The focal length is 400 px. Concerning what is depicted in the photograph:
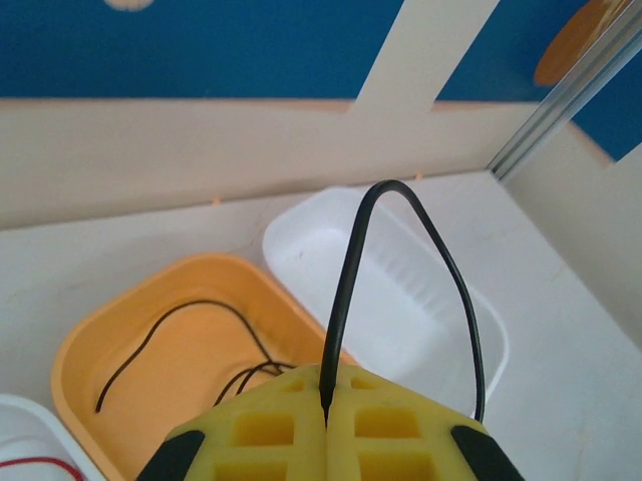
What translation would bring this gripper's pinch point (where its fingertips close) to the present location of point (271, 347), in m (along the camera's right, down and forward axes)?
(-0.047, 0.062, 0.262)

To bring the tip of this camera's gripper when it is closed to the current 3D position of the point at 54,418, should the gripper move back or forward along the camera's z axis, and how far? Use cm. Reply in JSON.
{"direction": "forward", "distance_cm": 13.1}

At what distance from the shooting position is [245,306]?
35.6cm

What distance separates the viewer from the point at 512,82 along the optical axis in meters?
0.539

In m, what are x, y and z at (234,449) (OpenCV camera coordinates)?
(-0.013, 0.032, 0.059)

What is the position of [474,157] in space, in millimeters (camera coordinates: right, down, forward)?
(264, -142, 677)

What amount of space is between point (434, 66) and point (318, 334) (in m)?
0.324

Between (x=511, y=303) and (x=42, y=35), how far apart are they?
54.3cm

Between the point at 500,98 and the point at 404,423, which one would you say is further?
the point at 500,98

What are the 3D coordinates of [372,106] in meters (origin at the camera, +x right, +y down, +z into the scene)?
(0.058, -0.151, 0.447)

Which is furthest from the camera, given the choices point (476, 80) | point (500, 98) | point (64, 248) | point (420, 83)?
point (500, 98)

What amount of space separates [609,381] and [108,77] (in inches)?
24.79

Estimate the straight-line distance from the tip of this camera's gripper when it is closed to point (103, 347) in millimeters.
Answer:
252

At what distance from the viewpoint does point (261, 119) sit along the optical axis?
388 mm

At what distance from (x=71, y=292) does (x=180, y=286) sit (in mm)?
95

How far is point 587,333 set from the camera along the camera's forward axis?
52.9cm

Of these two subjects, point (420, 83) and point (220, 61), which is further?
point (420, 83)

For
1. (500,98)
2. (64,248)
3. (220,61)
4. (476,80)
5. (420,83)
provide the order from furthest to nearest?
(500,98) > (476,80) > (420,83) > (64,248) > (220,61)

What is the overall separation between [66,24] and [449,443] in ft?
1.016

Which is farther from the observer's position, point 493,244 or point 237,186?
point 493,244

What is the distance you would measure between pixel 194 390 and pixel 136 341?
6.0cm

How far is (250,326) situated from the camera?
36.1 centimetres

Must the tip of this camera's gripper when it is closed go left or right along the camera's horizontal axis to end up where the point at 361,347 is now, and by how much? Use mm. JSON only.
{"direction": "right", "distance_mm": 38}

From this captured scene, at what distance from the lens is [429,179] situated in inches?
24.18

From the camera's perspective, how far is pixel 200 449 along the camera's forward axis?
0.192ft

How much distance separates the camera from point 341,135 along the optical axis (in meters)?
0.466

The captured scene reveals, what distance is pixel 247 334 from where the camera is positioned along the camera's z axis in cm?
35.8
